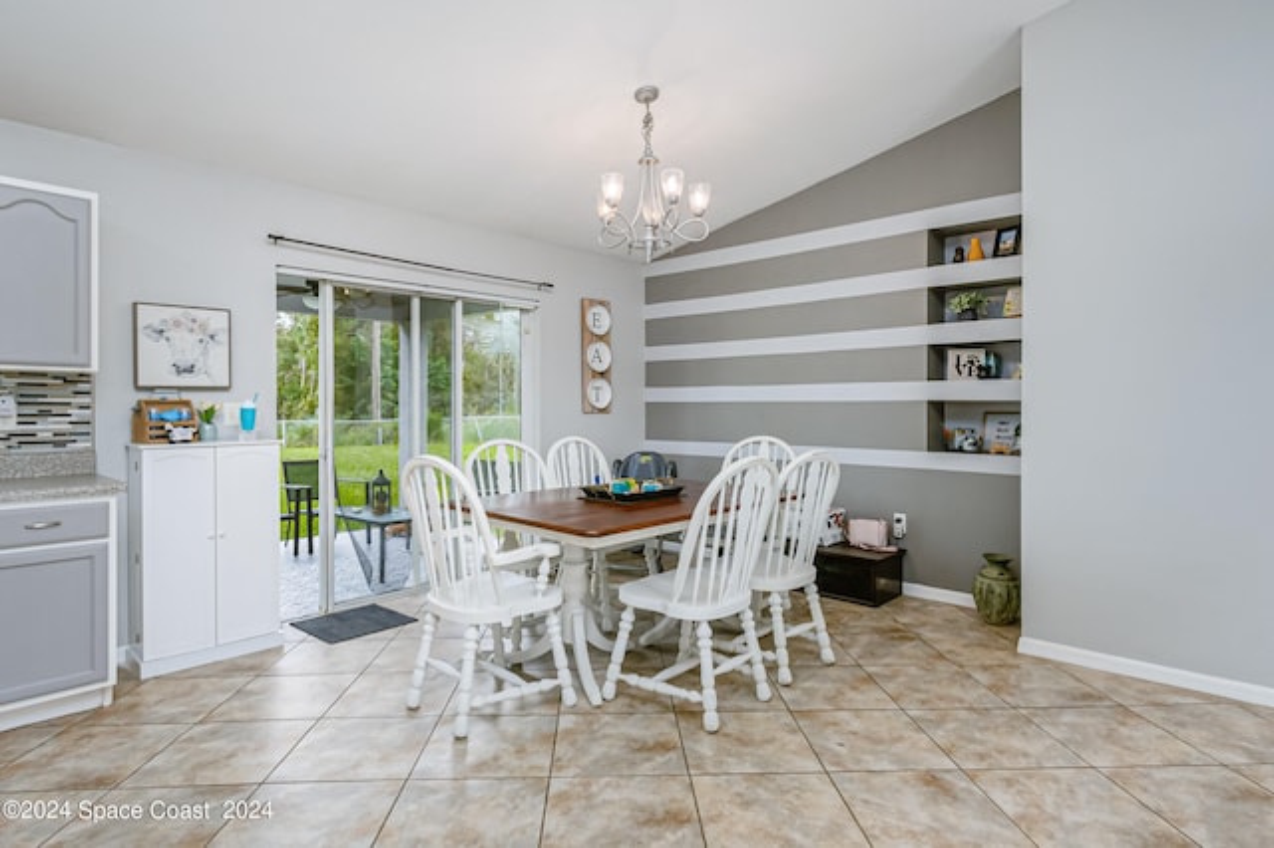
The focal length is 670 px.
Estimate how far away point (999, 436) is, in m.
4.03
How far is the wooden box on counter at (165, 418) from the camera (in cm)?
311.3
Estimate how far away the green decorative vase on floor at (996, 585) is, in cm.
364.5
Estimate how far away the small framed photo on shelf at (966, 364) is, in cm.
411.7
